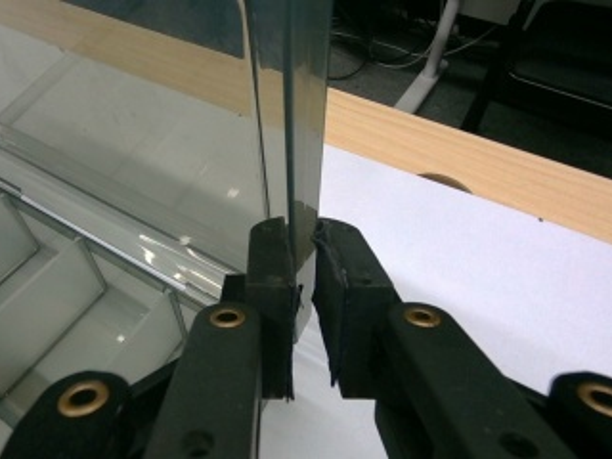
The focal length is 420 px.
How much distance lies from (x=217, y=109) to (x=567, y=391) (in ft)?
0.27

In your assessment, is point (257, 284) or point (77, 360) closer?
point (257, 284)

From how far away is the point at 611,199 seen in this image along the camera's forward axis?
0.30 metres

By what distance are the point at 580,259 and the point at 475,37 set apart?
5.166 feet

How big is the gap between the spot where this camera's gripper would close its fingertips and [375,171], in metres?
0.17

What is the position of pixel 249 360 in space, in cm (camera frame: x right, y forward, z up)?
(-0.8, 6.0, -1.9)

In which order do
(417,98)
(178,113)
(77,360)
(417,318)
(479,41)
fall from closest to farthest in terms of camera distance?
(417,318), (178,113), (77,360), (417,98), (479,41)

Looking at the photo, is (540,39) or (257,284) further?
(540,39)

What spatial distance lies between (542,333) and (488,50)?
1731mm

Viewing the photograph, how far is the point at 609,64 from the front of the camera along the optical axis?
84.3 cm

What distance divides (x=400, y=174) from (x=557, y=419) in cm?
21.6

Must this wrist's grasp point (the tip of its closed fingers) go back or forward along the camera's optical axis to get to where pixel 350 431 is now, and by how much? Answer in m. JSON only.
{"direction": "forward", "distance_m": 0.056}

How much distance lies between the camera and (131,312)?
189 millimetres

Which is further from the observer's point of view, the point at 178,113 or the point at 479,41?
the point at 479,41

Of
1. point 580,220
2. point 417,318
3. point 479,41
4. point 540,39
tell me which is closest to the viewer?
point 417,318

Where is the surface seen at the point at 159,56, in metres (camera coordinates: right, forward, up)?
(-0.033, 0.091, 0.039)

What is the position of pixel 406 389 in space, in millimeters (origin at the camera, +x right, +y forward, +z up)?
(15, 64, -24)

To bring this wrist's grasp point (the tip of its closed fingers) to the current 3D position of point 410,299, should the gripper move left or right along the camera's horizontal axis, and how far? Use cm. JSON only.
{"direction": "right", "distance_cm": 5.3}

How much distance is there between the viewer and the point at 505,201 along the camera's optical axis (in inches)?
11.65

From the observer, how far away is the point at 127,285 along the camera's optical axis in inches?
7.06

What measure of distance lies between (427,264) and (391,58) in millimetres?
1590

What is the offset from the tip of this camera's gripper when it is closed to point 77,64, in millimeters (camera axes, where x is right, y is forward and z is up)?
(-65, 4, 58)

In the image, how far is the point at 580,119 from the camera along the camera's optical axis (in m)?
0.86

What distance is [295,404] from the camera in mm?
172

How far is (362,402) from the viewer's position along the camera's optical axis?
0.18 meters

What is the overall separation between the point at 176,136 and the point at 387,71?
1.61 meters

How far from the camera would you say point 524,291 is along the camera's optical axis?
21.8cm
